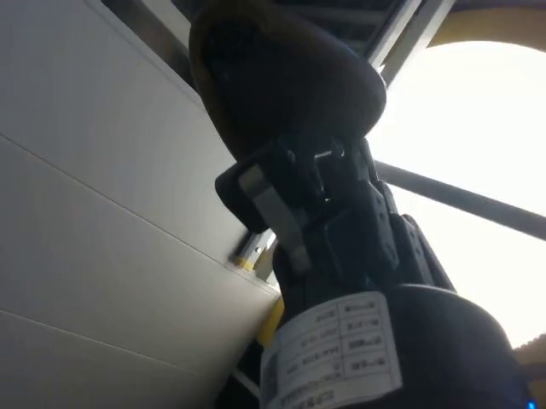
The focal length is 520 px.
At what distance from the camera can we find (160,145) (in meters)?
1.656

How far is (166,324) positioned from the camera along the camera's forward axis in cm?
208.7

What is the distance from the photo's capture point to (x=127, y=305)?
186.0cm

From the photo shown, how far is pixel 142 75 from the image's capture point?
1.500m

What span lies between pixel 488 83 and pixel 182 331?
66.06 inches

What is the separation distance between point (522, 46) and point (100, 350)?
80.01 inches

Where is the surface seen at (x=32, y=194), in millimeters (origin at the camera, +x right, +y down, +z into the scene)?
(-642, -51, 1390)

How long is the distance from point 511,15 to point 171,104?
1.474 meters

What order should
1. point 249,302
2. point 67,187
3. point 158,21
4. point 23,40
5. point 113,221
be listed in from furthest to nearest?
1. point 249,302
2. point 158,21
3. point 113,221
4. point 67,187
5. point 23,40

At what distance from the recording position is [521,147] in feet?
7.063

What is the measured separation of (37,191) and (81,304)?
18.04 inches

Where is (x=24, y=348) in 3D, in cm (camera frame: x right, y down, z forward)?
(-76.1, 41.2, 159.2)

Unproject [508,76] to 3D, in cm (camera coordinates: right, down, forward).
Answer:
(97.4, -57.5, 218.5)

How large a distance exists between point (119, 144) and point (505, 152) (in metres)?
1.576

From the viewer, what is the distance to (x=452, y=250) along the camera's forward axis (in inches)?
91.91

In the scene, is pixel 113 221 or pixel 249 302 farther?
pixel 249 302

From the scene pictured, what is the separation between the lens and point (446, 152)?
2.372 meters

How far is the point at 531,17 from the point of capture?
210.2 centimetres

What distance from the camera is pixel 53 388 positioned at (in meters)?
1.768

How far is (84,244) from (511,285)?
1647 mm

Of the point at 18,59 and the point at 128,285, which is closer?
the point at 18,59

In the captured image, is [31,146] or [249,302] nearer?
[31,146]

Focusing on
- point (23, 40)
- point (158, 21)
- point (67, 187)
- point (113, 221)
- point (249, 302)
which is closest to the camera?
point (23, 40)
